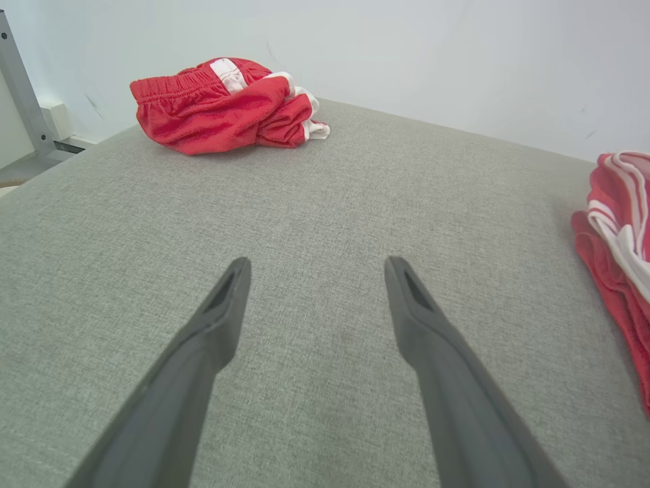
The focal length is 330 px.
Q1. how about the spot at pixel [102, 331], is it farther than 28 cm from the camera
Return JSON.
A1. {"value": false}

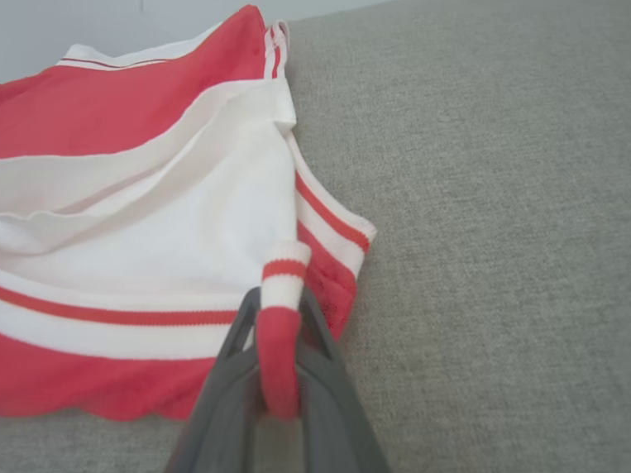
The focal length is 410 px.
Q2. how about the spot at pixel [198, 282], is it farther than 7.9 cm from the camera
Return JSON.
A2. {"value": true}

